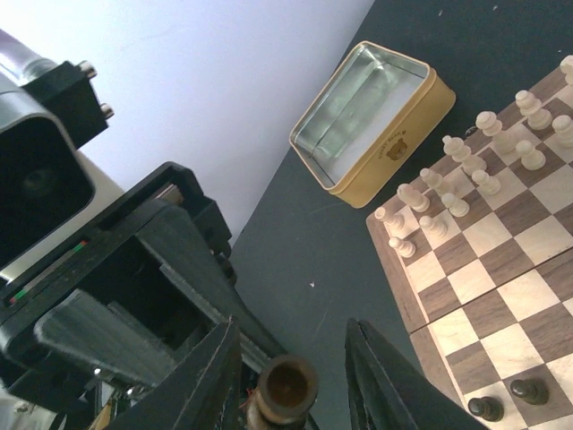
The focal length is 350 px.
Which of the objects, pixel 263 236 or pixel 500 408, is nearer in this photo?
pixel 500 408

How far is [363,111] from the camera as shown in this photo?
539 mm

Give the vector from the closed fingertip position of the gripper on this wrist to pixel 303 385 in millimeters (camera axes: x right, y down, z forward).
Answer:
(3, 15, 4)

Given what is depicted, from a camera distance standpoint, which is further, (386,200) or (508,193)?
(386,200)

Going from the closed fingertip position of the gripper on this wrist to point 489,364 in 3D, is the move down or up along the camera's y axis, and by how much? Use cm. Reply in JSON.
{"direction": "down", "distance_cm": 7.5}

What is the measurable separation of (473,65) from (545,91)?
12.2cm

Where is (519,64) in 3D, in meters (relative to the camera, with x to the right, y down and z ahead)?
(0.243, -0.155, 0.356)

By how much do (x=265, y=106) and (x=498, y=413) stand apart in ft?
1.994

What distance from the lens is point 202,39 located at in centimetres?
60.7

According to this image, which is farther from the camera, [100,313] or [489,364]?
[489,364]

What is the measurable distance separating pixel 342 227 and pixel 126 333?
1.253ft

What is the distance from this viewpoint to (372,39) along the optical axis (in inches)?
23.25

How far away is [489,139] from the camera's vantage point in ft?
1.065

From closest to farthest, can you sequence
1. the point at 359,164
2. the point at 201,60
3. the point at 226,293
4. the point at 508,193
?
the point at 226,293 < the point at 508,193 < the point at 359,164 < the point at 201,60

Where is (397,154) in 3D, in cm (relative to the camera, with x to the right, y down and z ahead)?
(13.6, -7.3, 41.8)

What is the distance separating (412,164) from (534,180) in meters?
0.150

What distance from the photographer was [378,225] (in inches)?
15.33

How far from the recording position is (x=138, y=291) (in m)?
0.135

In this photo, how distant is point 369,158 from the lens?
409 mm

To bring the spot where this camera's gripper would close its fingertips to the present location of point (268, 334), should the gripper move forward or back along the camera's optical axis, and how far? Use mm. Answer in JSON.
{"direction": "forward", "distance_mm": 20}

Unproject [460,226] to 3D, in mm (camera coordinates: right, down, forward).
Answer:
(160, 9, 314)

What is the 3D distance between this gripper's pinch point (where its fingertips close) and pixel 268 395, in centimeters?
1.8

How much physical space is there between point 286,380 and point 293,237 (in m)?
0.447

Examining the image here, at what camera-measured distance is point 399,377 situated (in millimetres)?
61

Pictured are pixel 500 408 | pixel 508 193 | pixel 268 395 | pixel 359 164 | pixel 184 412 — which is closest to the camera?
pixel 184 412

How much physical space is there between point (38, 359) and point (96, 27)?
58.3 cm

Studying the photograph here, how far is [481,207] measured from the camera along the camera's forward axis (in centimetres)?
30.5
